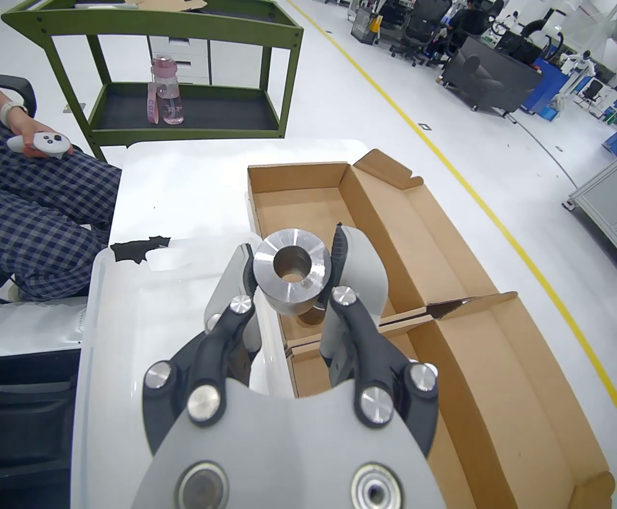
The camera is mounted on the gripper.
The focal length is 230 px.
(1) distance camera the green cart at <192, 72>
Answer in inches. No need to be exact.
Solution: 65
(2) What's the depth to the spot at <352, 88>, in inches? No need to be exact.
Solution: 94
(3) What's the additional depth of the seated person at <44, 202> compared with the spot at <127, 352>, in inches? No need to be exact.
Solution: 8
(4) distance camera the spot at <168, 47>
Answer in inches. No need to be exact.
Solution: 58
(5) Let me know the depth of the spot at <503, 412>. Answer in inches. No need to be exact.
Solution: 11
